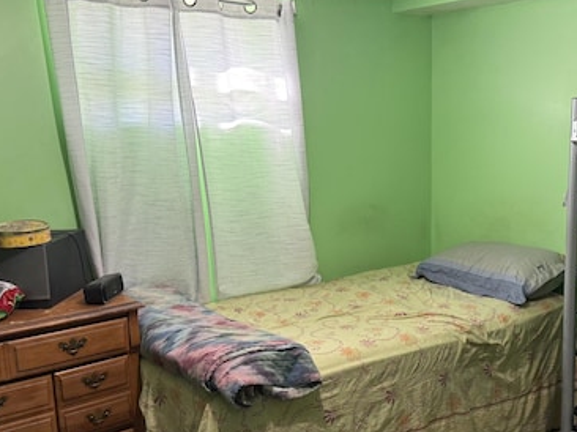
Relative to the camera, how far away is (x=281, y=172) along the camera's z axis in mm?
3384

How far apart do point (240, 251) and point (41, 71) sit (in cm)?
118

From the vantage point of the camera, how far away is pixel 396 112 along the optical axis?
385 cm

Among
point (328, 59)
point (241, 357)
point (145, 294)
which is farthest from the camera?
point (328, 59)

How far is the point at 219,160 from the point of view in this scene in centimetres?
324

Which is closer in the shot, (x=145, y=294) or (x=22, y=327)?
(x=22, y=327)

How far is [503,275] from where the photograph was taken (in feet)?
10.1

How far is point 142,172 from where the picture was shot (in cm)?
303

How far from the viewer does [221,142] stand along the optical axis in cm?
324

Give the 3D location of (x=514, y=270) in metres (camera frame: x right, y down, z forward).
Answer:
(1.06, 0.25, 3.06)

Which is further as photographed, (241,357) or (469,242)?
(469,242)

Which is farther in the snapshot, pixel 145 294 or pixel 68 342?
pixel 145 294

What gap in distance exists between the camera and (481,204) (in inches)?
147

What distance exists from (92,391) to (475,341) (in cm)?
152

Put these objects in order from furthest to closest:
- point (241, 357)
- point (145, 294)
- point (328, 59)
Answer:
point (328, 59)
point (145, 294)
point (241, 357)

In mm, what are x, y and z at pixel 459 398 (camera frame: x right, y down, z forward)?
(715, 761, 2726)

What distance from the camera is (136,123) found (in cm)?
301

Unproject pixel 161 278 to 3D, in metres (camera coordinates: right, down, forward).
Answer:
(-0.57, 0.29, 3.10)

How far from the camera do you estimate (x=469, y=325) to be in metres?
2.76

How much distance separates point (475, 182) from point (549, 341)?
108cm

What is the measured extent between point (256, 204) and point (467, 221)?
1.30 m

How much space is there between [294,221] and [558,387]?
152 cm

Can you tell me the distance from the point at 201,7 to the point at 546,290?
2.08m
